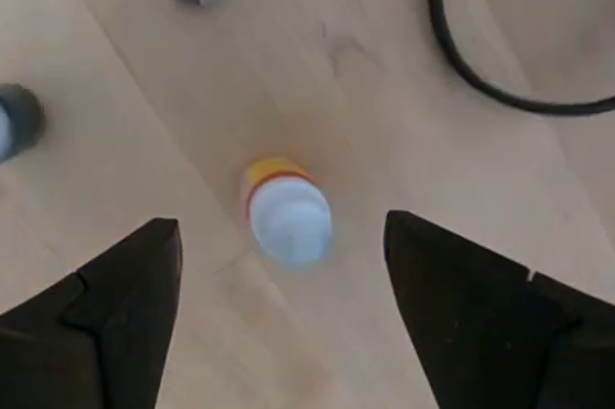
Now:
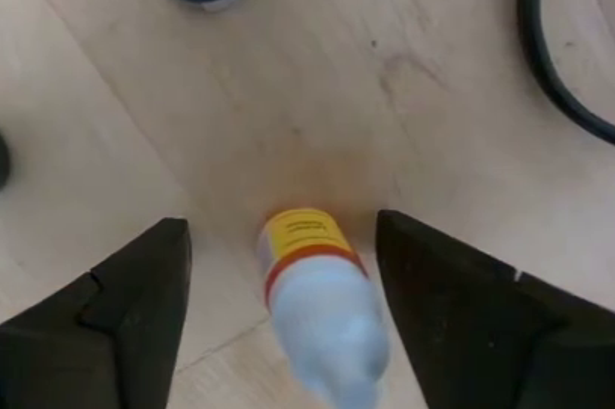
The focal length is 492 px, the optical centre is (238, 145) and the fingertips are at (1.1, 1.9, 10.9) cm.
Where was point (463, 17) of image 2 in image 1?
[390, 12]
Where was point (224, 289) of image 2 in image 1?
[214, 226]
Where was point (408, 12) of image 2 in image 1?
[349, 7]
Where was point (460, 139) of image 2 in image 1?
[391, 106]
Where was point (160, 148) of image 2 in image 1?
[161, 113]
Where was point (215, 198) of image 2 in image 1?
[205, 155]
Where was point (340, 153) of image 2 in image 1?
[302, 116]
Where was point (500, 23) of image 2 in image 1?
[416, 15]
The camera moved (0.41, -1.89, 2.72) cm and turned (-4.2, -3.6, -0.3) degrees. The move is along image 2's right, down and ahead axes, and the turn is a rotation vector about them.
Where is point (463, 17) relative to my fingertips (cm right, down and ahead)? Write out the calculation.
In image 1: (390, 12)
Lens distortion: small
Corrected for the turn = (390, 12) rotated by (4.2, 3.6, 0.3) degrees = (429, -30)
Disparity in y = -30 - 17 = -47 px
Pixels from centre = -30 - 145 = -175 px
Depth = (focal length × move down - pixels from centre × move ahead) / disparity = (492 × (-1.89) - (-175) × 2.72) / (-47) = (-929.88 - (-476)) / (-47) = -453.88 / (-47) = 9.7 cm
Right of the camera = (x - centre x) × depth / focal length = (463 - 238) × 9.7 / 492 = 4.4 cm
Down from the camera = (y - centre y) × depth / focal length = (17 - 145) × 9.7 / 492 = -2.5 cm
Offset = (right, down, depth) - fingertips = (4.4, -2.5, 9.7) - (1.1, 1.9, 10.9) = (3.3, -4.4, -1.2) cm
Would the fingertips close on that exact spot? no
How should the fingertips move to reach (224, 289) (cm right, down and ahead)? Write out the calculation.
In image 1: (214, 226)
Lens distortion: small
Corrected for the turn = (214, 226) rotated by (4.2, 3.6, 0.3) degrees = (245, 189)
Disparity in y = 189 - 289 = -100 px
Pixels from centre = 189 - 145 = 44 px
Depth = (focal length × move down - pixels from centre × move ahead) / disparity = (492 × (-1.89) - 44 × 2.72) / (-100) = (-929.88 - 119.68) / (-100) = -1049.56 / (-100) = 10.5 cm
Right of the camera = (x - centre x) × depth / focal length = (224 - 238) × 10.5 / 492 = -0.3 cm
Down from the camera = (y - centre y) × depth / focal length = (289 - 145) × 10.5 / 492 = 3.1 cm
Offset = (right, down, depth) - fingertips = (-0.3, 3.1, 10.5) - (1.1, 1.9, 10.9) = (-1.4, 1.2, -0.4) cm
Would the fingertips close on that exact spot? maybe
